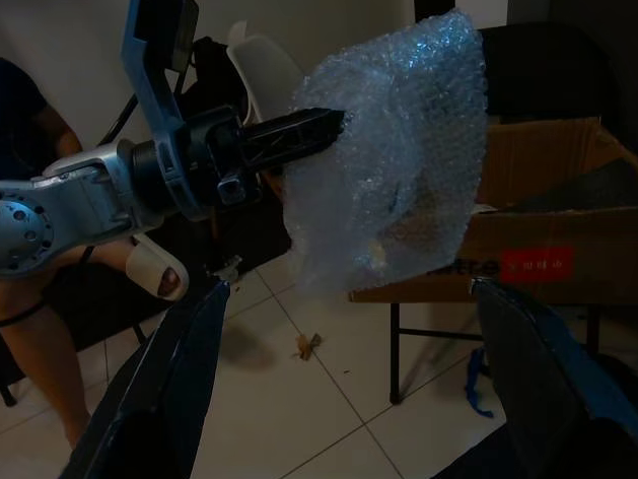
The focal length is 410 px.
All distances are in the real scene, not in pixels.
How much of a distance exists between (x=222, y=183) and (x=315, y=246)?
7.9 cm

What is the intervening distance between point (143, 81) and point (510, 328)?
20.0 centimetres

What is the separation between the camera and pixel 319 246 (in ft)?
0.90

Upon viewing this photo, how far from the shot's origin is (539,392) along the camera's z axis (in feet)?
0.25

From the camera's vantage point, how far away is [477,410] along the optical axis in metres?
0.90

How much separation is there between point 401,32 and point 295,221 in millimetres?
129

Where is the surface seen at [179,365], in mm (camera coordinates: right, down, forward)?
(-25, 23, 74)

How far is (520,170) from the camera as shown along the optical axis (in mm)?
817

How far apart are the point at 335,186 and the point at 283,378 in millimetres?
913

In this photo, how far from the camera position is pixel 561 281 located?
0.60 metres

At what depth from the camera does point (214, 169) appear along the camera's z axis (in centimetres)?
22.2

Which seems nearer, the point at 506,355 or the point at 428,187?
the point at 506,355

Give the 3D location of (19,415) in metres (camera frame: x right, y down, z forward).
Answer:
(-0.875, 0.515, 1.212)

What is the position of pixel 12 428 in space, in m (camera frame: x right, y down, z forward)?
(-0.867, 0.535, 1.176)

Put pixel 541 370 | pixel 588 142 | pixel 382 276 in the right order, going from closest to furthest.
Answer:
1. pixel 541 370
2. pixel 382 276
3. pixel 588 142

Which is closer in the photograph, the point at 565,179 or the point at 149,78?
the point at 149,78

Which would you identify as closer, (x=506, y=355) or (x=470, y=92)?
(x=506, y=355)

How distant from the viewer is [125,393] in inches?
2.62

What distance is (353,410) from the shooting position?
955mm

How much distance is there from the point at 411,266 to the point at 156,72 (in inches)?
7.79

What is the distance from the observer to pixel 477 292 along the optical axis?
105 millimetres

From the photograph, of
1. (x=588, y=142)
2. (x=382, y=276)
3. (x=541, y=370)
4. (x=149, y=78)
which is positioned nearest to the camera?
(x=541, y=370)

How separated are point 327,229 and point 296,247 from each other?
2.5 centimetres
